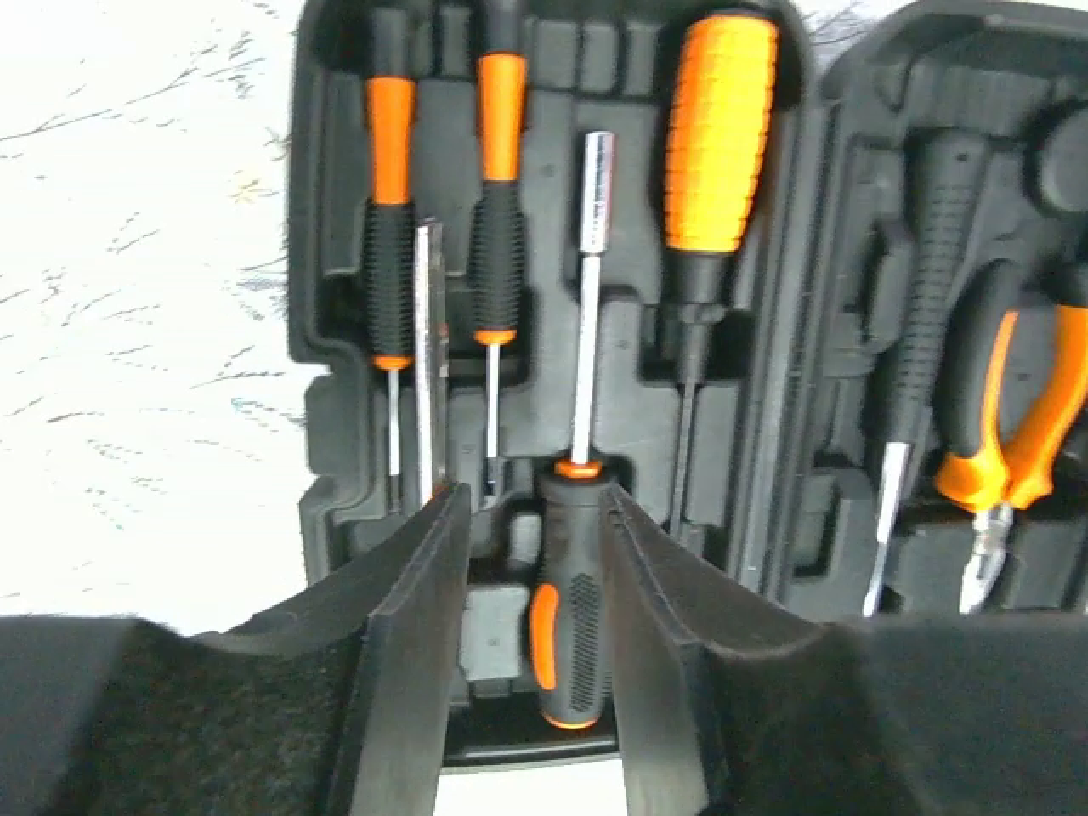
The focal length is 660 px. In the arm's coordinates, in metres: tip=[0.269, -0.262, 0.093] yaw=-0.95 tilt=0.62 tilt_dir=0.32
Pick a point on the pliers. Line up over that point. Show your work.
Pliers: at (995, 480)
Where the gripper would land: (494, 424)
Gap right in the picture ≈ 0.186 m
Gap up in the picture ≈ -0.032 m
Picture right, in the arm's axes = (cos(yaw), sin(yaw)) = (cos(-0.95), sin(-0.95)) = (0.582, -0.813)
Picture up, in the arm's axes = (-sin(yaw), cos(yaw)) = (0.813, 0.582)
Move = gap right × picture right + gap up × picture up = 0.186 × (0.582, -0.813) + (-0.032) × (0.813, 0.582) = (0.082, -0.170) m
Goal = tip + move = (0.269, -0.262) + (0.082, -0.170) = (0.351, -0.432) m
Length of the move = √(0.082² + (-0.170)²) = 0.189 m
Lined up before the move (within 0.02 m)? 0.189 ≥ 0.02, so no
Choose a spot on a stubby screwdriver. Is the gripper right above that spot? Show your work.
Stubby screwdriver: at (568, 604)
Where the gripper would land: (494, 424)
Gap right in the picture ≈ 0.022 m
Gap up in the picture ≈ -0.061 m
Picture right, in the arm's axes = (cos(yaw), sin(yaw)) = (cos(-0.95), sin(-0.95)) = (0.582, -0.813)
Picture up, in the arm's axes = (-sin(yaw), cos(yaw)) = (0.813, 0.582)
Move = gap right × picture right + gap up × picture up = 0.022 × (0.582, -0.813) + (-0.061) × (0.813, 0.582) = (-0.037, -0.053) m
Goal = tip + move = (0.269, -0.262) + (-0.037, -0.053) = (0.232, -0.315) m
Length of the move = √((-0.037)² + (-0.053)²) = 0.065 m
Lined up (within 0.02 m)? 0.065 ≥ 0.02, so no
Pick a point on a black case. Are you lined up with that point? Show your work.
Black case: at (779, 509)
Where the gripper would land: (494, 424)
Gap right in the picture ≈ 0.095 m
Gap up in the picture ≈ -0.034 m
Picture right, in the arm's axes = (cos(yaw), sin(yaw)) = (cos(-0.95), sin(-0.95)) = (0.582, -0.813)
Picture up, in the arm's axes = (-sin(yaw), cos(yaw)) = (0.813, 0.582)
Move = gap right × picture right + gap up × picture up = 0.095 × (0.582, -0.813) + (-0.034) × (0.813, 0.582) = (0.028, -0.097) m
Goal = tip + move = (0.269, -0.262) + (0.028, -0.097) = (0.297, -0.359) m
Length of the move = √(0.028² + (-0.097)²) = 0.101 m
Lined up (within 0.02 m)? 0.101 ≥ 0.02, so no
